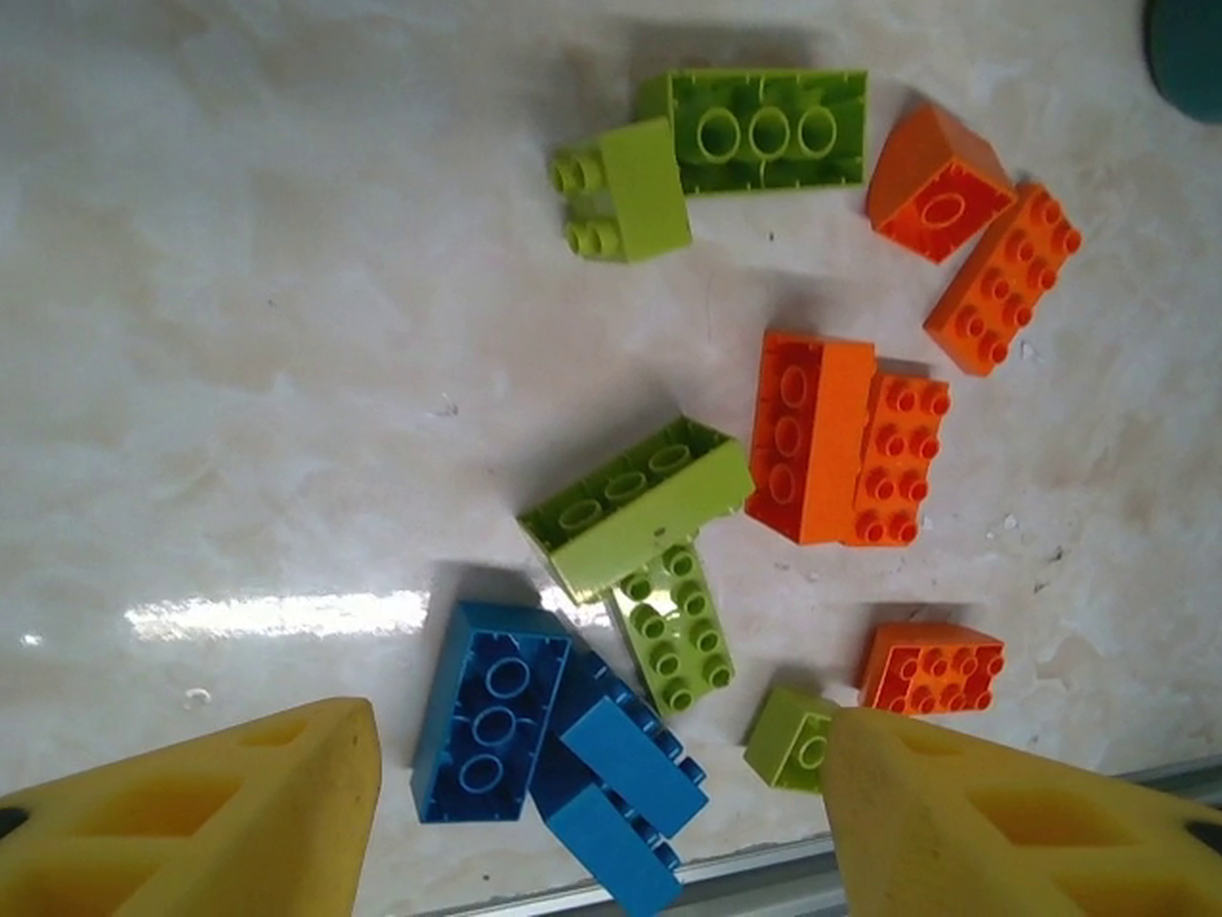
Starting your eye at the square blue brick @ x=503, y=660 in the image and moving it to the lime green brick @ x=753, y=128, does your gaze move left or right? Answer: right
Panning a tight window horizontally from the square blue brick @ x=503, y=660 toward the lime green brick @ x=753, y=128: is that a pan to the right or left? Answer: right
